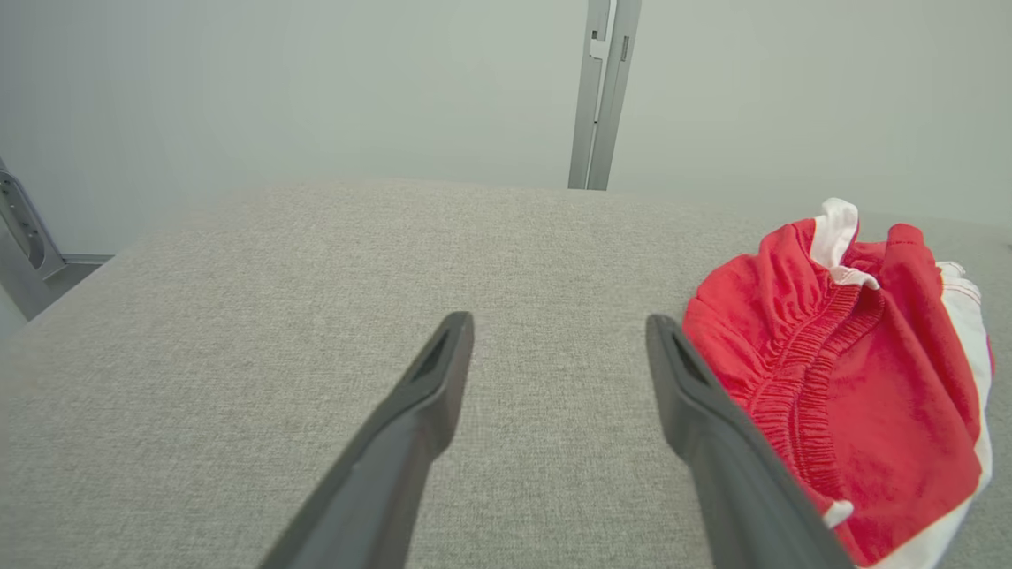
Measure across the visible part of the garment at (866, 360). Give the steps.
Physical size: about 18.3 cm
Edges: (772, 232), (970, 500)
Size in pixels = sqrt((970 - 772)^2 + (500 - 232)^2) = 333 px
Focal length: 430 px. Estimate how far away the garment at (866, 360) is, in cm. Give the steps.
Distance = focal length * physical size / size in pixels = 430 * 18.3 / 333 = 23.6 cm
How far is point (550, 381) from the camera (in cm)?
23.2
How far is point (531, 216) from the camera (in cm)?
39.1
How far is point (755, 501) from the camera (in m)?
0.06
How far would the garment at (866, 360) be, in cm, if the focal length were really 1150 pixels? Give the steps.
Distance = focal length * physical size / size in pixels = 1150 * 18.3 / 333 = 63.2 cm
